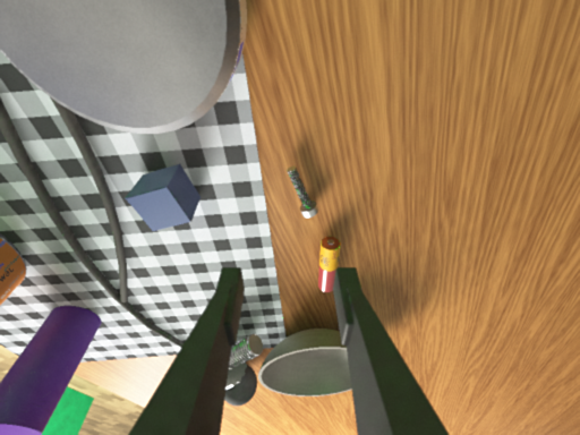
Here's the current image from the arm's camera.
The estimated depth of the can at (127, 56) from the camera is 90 mm.
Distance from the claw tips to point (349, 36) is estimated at 110 mm.
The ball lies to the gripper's left.
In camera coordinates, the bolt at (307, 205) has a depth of 168 mm.
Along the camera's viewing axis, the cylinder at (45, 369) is 198 mm out.
